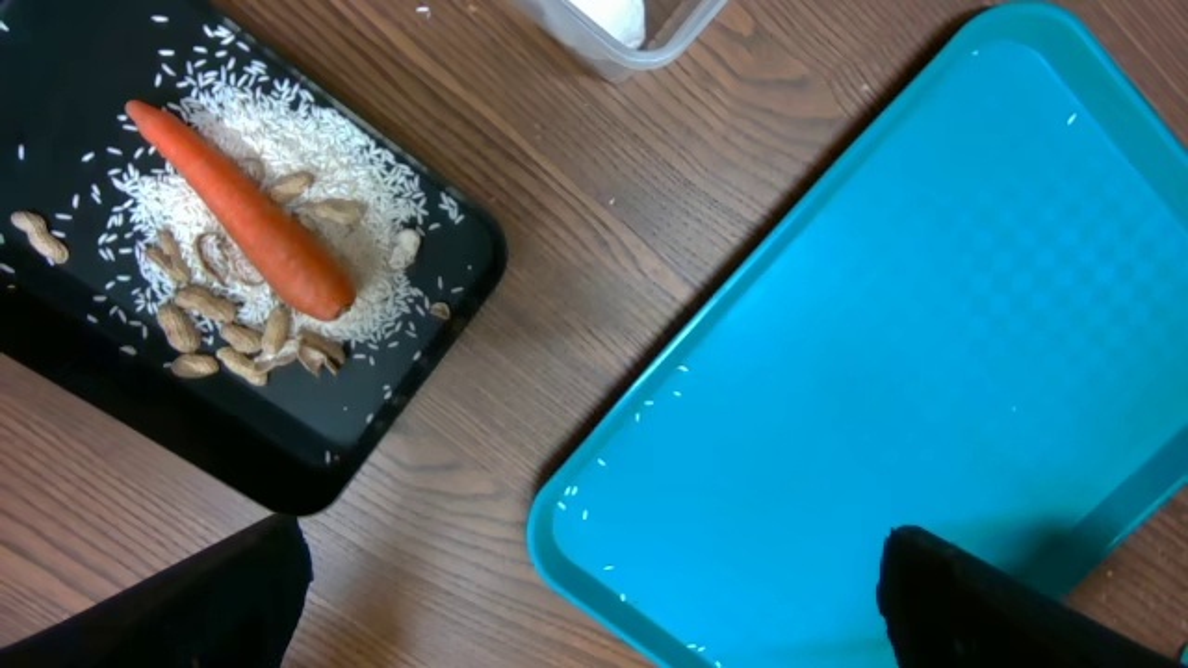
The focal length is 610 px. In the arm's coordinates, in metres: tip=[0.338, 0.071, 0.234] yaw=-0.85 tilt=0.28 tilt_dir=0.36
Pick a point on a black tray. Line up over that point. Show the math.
Black tray: at (283, 436)
Spot straight below the gripper: (551, 311)
Gap right in the image ≈ -0.147 m
Gap up in the image ≈ -0.069 m
Image right, in the arm's axes = (cos(yaw), sin(yaw)) = (cos(-0.85), sin(-0.85)) = (0.660, -0.751)
Image up, in the arm's axes = (-sin(yaw), cos(yaw)) = (0.751, 0.660)
Move = gap right × image right + gap up × image up = -0.147 × (0.660, -0.751) + (-0.069) × (0.751, 0.660) = (-0.149, 0.065) m
Target = tip + move = (0.338, 0.071) + (-0.149, 0.065) = (0.189, 0.136) m
Length of the move = √((-0.149)² + 0.065²) = 0.163 m
Lined up before moving (within 0.02 m)? 0.163 ≥ 0.02, so no
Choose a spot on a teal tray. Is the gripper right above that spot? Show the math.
Teal tray: at (921, 377)
Spot straight below the gripper: (551, 311)
Gap right in the image ≈ 0.217 m
Gap up in the image ≈ -0.040 m
Image right, in the arm's axes = (cos(yaw), sin(yaw)) = (cos(-0.85), sin(-0.85)) = (0.660, -0.751)
Image up, in the arm's axes = (-sin(yaw), cos(yaw)) = (0.751, 0.660)
Move = gap right × image right + gap up × image up = 0.217 × (0.660, -0.751) + (-0.040) × (0.751, 0.660) = (0.113, -0.189) m
Target = tip + move = (0.338, 0.071) + (0.113, -0.189) = (0.451, -0.118) m
Length of the move = √(0.113² + (-0.189)²) = 0.220 m
Lined up (within 0.02 m)? 0.220 ≥ 0.02, so no
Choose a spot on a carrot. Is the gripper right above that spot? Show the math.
Carrot: at (307, 279)
Spot straight below the gripper: (551, 311)
Gap right in the image ≈ -0.114 m
Gap up in the image ≈ 0.022 m
Image right, in the arm's axes = (cos(yaw), sin(yaw)) = (cos(-0.85), sin(-0.85)) = (0.660, -0.751)
Image up, in the arm's axes = (-sin(yaw), cos(yaw)) = (0.751, 0.660)
Move = gap right × image right + gap up × image up = -0.114 × (0.660, -0.751) + 0.022 × (0.751, 0.660) = (-0.059, 0.100) m
Target = tip + move = (0.338, 0.071) + (-0.059, 0.100) = (0.279, 0.171) m
Length of the move = √((-0.059)² + 0.100²) = 0.116 m
Lined up (within 0.02 m)? 0.116 ≥ 0.02, so no
